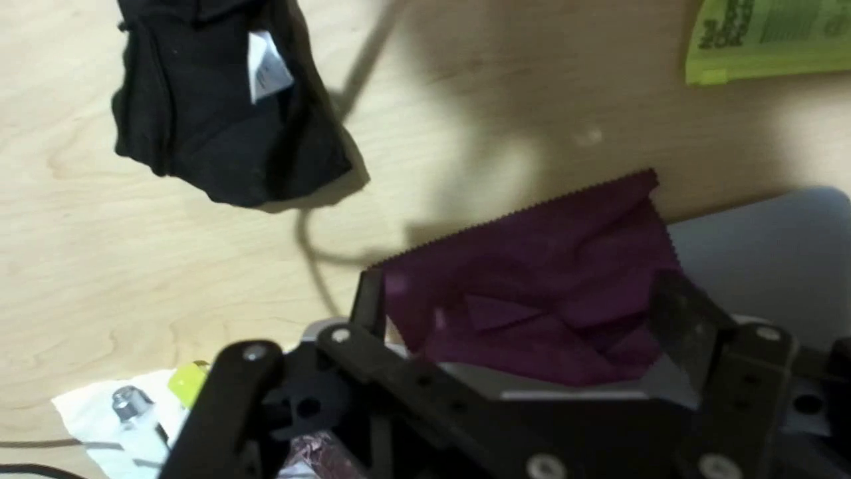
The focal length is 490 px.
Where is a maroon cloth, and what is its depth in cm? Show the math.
Location: (518, 297)
Endpoints: (408, 347), (678, 262)
Size in the image = √((678 − 408)² + (347 − 262)²) = 283 px
Physical size ≈ 16.5 cm
Distance = focal length × physical size ÷ size in the image = 490 × 16.5 ÷ 283 = 28.6 cm
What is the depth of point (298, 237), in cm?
29.6
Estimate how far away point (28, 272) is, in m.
0.33
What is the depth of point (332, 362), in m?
0.11
